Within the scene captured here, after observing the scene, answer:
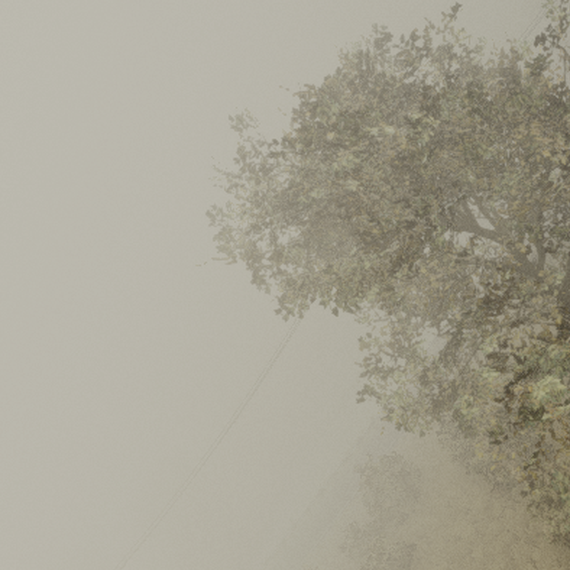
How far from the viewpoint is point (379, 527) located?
27321mm

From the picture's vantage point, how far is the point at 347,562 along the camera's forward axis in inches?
1162

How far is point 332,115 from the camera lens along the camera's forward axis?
338 inches

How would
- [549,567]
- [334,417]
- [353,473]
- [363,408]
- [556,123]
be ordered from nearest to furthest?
[556,123]
[549,567]
[353,473]
[363,408]
[334,417]

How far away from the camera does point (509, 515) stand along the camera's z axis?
17.9 meters

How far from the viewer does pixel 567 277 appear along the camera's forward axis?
465 inches

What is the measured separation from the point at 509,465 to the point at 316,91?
1528 cm

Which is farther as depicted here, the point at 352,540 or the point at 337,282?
the point at 352,540

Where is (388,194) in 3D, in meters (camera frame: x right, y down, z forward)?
(2.21, -1.94, 9.47)

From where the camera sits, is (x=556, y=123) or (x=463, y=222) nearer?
(x=556, y=123)

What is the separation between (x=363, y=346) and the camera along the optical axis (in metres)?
14.5

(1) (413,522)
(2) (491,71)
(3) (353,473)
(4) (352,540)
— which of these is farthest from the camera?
(3) (353,473)

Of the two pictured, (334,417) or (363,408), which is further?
(334,417)

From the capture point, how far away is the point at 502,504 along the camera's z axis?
18.3 m

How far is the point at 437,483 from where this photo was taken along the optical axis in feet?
79.7

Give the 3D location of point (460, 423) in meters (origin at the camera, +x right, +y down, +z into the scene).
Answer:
(5.25, 3.98, 14.01)

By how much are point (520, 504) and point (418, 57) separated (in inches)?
633
